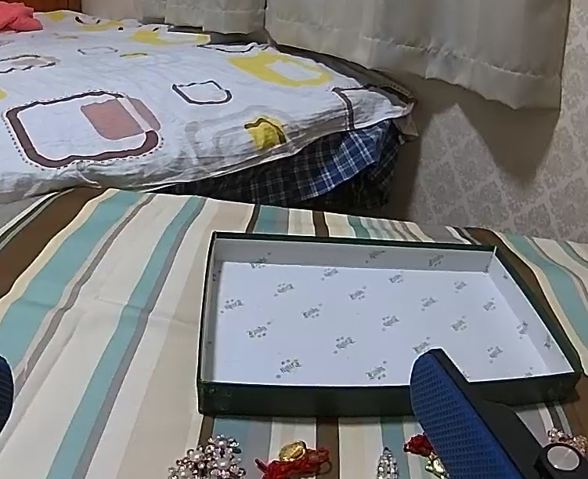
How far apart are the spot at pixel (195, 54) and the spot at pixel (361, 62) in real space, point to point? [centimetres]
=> Approximately 45.3 cm.
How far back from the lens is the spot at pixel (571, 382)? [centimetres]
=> Approximately 36.3 cm.
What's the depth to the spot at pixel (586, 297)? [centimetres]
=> Approximately 51.8 cm.
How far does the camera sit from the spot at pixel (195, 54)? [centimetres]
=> Approximately 122.3 cm.
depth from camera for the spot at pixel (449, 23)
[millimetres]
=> Approximately 991 mm.
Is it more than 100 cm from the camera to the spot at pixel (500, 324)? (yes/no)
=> No.
